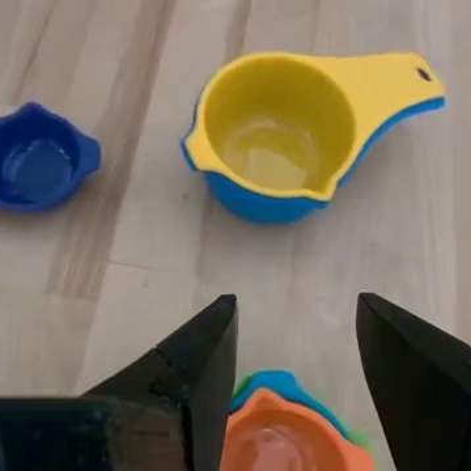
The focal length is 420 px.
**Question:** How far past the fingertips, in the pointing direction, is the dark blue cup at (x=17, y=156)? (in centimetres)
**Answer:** I'd say 12.0 centimetres.

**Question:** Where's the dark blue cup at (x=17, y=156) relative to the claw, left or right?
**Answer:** That's left.

